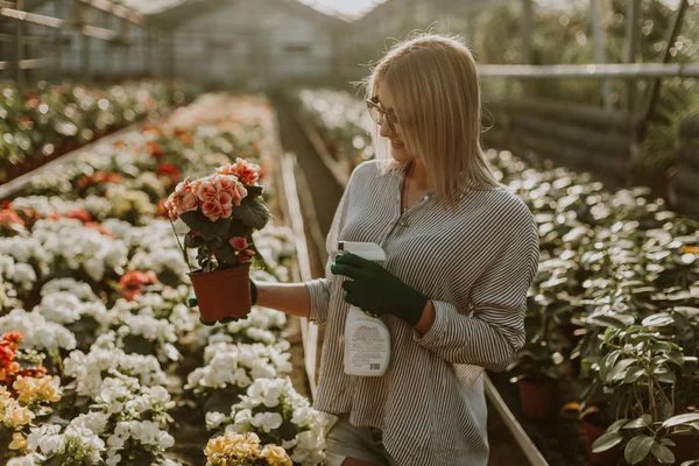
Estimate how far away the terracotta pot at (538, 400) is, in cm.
329.3
